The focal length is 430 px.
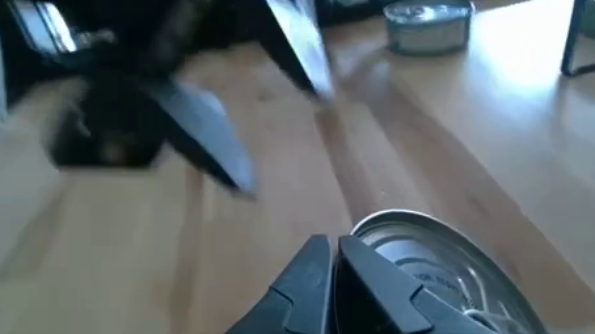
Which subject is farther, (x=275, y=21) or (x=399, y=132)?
(x=399, y=132)

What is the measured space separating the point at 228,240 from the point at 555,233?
6.69 inches

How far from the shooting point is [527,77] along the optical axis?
0.351 m

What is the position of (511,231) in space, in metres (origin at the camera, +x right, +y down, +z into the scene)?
(0.109, 0.033, 0.214)

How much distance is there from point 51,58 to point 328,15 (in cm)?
34.8

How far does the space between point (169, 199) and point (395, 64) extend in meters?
0.252

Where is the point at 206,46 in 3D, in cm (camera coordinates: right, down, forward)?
(-11.4, -15.0, 53.6)

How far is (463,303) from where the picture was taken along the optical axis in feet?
0.428

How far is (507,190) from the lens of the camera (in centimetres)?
24.0

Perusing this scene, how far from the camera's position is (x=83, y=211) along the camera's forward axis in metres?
0.286

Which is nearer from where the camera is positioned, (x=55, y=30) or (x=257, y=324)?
(x=257, y=324)

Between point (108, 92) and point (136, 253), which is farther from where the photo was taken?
point (136, 253)

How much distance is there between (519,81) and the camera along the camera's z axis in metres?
0.346

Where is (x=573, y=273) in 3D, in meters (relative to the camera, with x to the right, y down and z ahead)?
(0.124, 0.048, 0.188)

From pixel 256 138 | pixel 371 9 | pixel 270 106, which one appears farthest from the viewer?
pixel 371 9

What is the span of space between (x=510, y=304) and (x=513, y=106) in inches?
8.68

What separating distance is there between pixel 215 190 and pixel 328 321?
0.742ft

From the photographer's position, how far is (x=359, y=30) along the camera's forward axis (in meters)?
0.514

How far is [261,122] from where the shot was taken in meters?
0.355

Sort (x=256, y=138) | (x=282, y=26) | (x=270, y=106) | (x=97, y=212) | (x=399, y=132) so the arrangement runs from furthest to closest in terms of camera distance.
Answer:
(x=270, y=106) > (x=256, y=138) > (x=399, y=132) > (x=97, y=212) > (x=282, y=26)

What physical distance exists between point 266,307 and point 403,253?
8.0 cm

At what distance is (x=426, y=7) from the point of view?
44.2 cm

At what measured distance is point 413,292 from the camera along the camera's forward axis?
0.236ft
